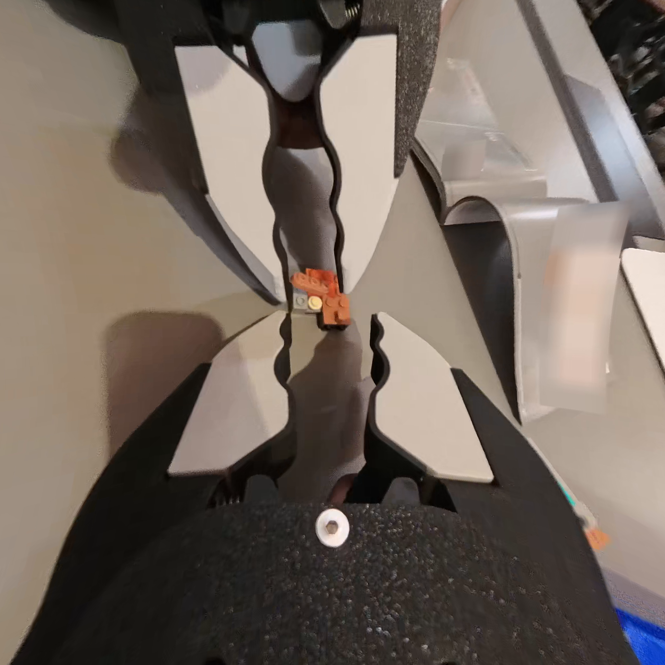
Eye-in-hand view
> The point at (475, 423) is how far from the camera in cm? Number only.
7.5
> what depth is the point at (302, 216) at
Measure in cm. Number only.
17.8
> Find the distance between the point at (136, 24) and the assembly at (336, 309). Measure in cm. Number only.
12.3
